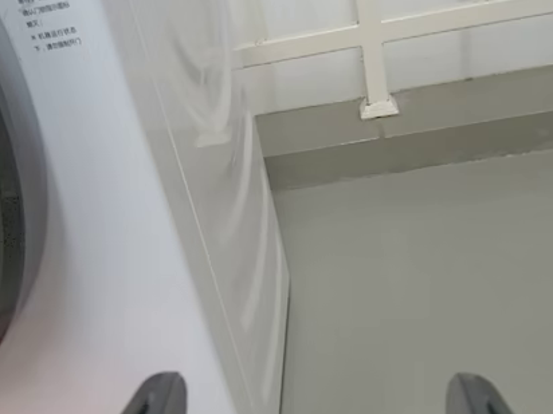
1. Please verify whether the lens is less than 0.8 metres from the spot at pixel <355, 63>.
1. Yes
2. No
2. No
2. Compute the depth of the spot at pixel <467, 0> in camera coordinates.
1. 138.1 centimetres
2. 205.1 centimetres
1. 138.1 centimetres
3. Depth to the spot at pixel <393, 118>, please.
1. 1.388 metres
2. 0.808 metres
1. 1.388 metres
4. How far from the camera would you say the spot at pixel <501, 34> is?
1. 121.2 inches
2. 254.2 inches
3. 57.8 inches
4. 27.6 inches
3. 57.8 inches
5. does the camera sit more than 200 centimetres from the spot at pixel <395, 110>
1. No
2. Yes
1. No
